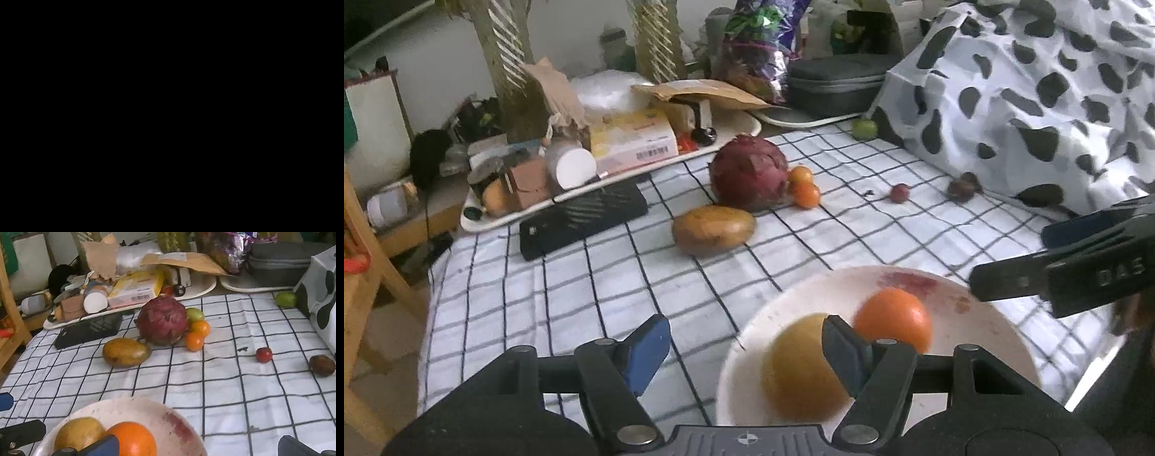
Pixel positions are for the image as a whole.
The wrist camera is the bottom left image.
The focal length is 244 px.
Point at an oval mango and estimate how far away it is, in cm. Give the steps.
Position in the image: (125, 352)
Edges: (126, 338), (126, 368)
Size in pixels = 368 − 338 = 30 px
Real size ≈ 4.5 cm
Depth = focal length × real size / size in pixels = 244 × 4.5 / 30 = 36.6 cm
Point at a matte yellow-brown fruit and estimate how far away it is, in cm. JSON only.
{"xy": [77, 433], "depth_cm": 20.5}
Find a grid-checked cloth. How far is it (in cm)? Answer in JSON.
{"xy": [234, 386], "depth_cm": 29.2}
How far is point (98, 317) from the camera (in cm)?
47.1
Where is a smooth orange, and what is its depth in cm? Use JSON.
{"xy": [133, 449], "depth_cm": 19.5}
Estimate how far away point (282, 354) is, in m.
0.318
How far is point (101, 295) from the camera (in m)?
0.468
